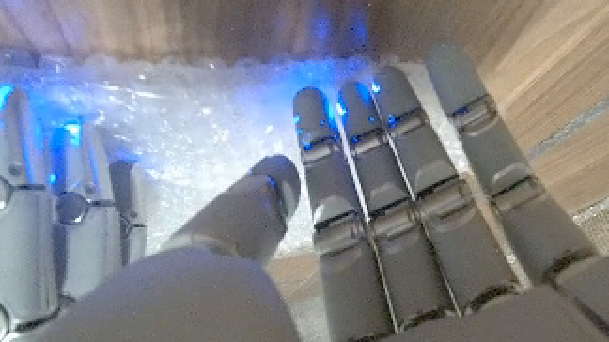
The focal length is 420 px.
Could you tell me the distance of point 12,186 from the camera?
136 millimetres

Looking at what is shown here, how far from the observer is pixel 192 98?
157 mm

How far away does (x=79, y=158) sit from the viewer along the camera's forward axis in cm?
15.7

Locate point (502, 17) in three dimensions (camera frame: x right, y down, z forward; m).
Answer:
(0.071, -0.050, 0.143)

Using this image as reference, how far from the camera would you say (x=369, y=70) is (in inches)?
6.09

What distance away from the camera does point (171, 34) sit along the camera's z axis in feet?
0.450

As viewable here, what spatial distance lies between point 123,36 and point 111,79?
0.018m

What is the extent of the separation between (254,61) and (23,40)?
0.199ft

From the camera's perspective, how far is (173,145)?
17.3 cm

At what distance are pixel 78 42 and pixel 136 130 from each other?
1.40 inches

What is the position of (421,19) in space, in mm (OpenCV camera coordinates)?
(40, -46, 139)

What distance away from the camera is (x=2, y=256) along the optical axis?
0.131m

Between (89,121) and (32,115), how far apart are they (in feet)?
0.056

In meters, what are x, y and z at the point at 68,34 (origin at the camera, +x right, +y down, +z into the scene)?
(-0.062, -0.033, 0.134)

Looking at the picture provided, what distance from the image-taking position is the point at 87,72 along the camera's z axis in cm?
14.7

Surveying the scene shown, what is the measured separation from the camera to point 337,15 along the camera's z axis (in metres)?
0.134
